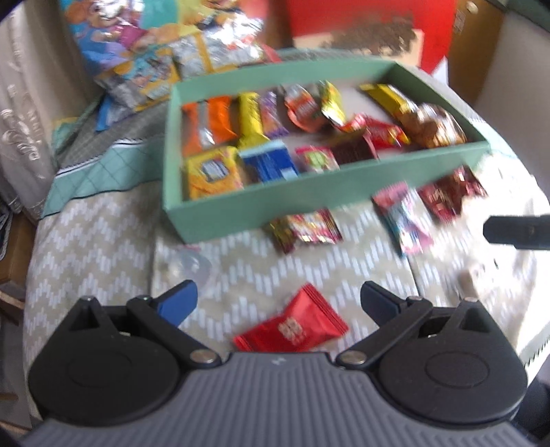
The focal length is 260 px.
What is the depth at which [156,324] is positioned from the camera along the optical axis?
0.242ft

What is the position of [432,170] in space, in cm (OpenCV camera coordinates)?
(17.3, -5.6, 24.3)

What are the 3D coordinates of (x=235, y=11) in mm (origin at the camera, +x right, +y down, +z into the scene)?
(-73, -371, 338)

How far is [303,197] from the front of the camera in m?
0.219

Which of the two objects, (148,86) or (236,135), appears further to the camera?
(148,86)

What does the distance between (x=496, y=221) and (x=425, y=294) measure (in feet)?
0.310

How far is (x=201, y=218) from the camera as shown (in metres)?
0.203

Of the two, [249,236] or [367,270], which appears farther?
[249,236]

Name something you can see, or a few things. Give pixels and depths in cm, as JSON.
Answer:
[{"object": "red-gold packet", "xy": [305, 230], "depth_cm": 22.2}, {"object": "dark red foil packet", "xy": [450, 196], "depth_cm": 24.7}, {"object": "large cartoon-printed snack bag", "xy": [144, 45], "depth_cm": 30.1}, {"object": "red carton", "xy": [361, 24], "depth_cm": 42.5}, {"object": "green cardboard box", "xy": [240, 209], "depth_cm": 20.8}, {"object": "pink packet", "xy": [402, 220], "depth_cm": 22.6}]

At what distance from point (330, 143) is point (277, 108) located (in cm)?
10.4

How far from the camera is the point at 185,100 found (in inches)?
13.22

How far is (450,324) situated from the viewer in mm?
67

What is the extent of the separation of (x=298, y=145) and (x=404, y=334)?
260mm

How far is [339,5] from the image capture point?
1.249 ft

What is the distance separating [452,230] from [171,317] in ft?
0.901

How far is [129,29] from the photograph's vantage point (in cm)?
27.5

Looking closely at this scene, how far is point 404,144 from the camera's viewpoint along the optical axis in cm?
29.8

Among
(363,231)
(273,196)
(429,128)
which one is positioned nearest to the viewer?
(273,196)
